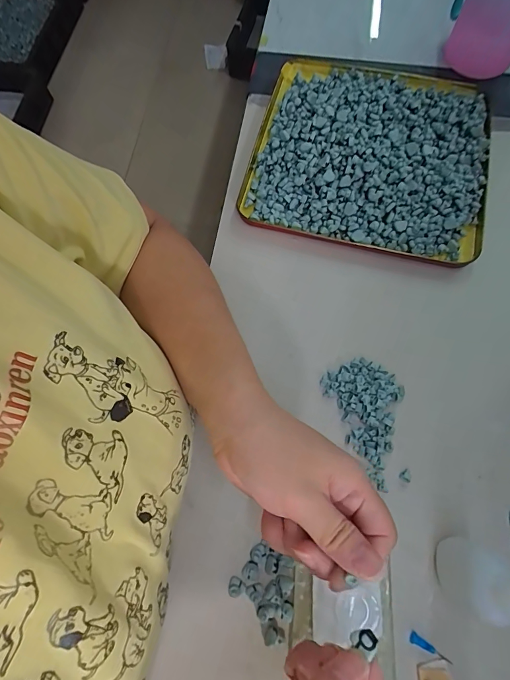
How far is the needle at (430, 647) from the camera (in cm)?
25.7
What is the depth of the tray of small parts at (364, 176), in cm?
39.3
